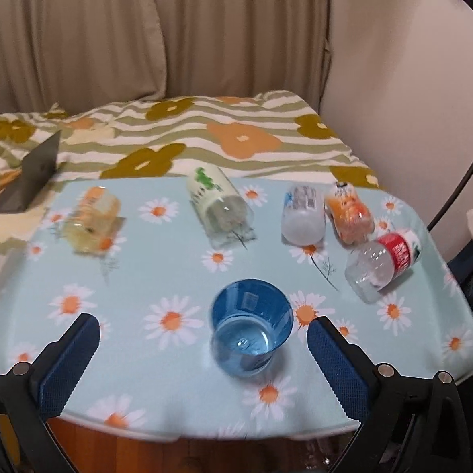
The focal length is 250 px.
gripper aperture needed for the green-label bottle at column 218, row 205 (centimeters)?

I'd estimate 6.1 centimeters.

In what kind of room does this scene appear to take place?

The scene appears to take place in a bedroom, with a bed behind a table.

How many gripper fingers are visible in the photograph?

Two gripper fingers

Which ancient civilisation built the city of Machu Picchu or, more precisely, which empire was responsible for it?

The Inca Empire

distance from the white bottle at column 303, row 214 to the orange bottle at column 347, row 212 (centimeters)?

7.6 centimeters or so.

At what distance from the camera does the green-label bottle at column 218, row 205 appear (centimeters)?

That's 30.4 centimeters.

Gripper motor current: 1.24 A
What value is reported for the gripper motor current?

The reported gripper motor current is 1.24 A.

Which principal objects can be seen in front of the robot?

A translucent blue cup, several plastic bottles and a yellowish transparent container are in view.

